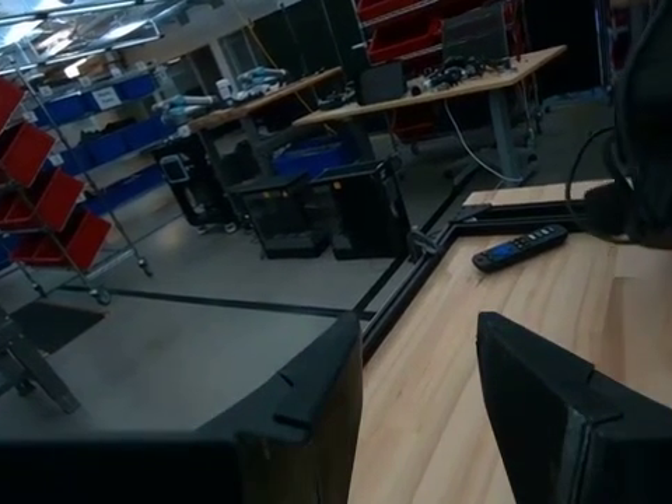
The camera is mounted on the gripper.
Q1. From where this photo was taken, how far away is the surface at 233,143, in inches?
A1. around 156.3 in

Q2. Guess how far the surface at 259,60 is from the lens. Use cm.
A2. around 499.4 cm

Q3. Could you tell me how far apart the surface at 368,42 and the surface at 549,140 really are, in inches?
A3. around 63.6 in

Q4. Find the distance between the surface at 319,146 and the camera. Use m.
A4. around 3.436 m

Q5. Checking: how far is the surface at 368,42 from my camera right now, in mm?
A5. around 3612 mm

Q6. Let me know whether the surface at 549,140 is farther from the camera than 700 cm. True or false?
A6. false

